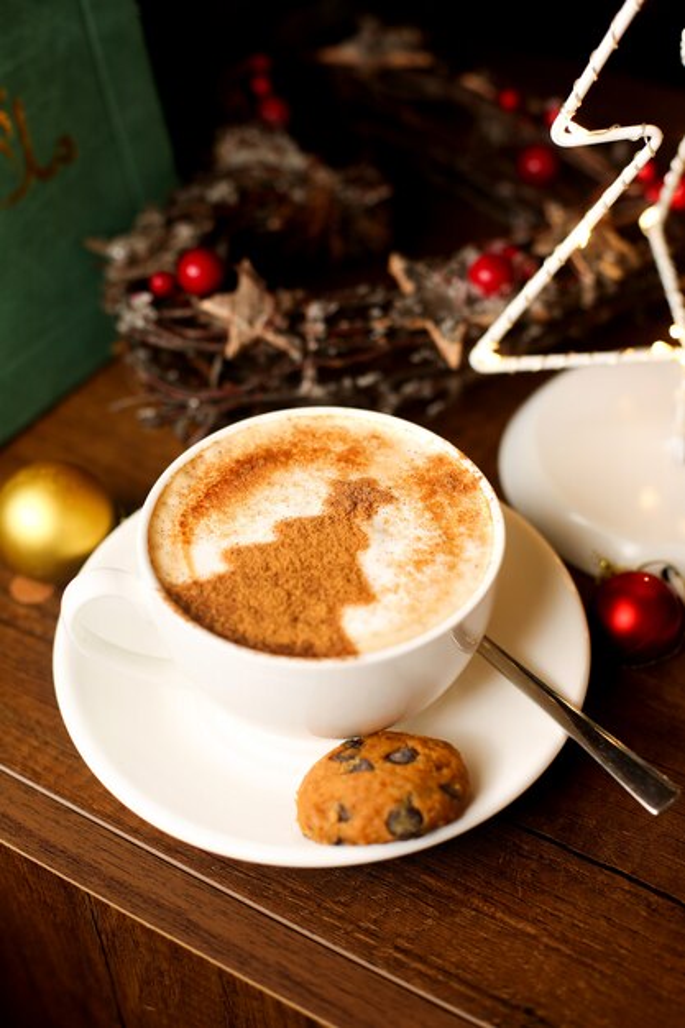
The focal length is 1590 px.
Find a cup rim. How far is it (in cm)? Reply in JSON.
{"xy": [350, 659], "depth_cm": 41.9}
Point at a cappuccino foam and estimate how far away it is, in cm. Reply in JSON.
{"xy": [322, 534], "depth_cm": 45.9}
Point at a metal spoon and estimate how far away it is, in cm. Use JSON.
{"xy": [588, 733], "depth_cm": 44.9}
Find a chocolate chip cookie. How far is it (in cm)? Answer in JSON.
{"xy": [383, 789], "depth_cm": 43.0}
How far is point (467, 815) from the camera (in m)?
0.437
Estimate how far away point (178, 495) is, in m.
0.468
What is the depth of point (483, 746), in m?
0.458
